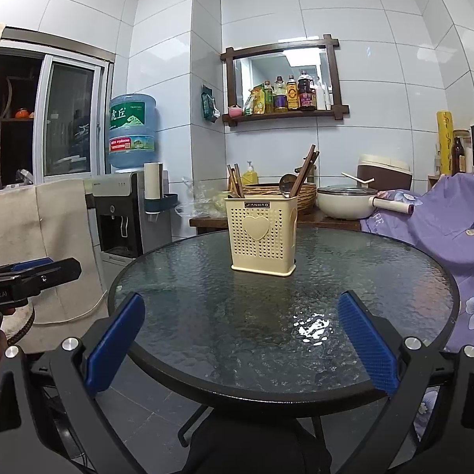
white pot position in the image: (x=346, y=201)
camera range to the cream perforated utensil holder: 47.8 cm
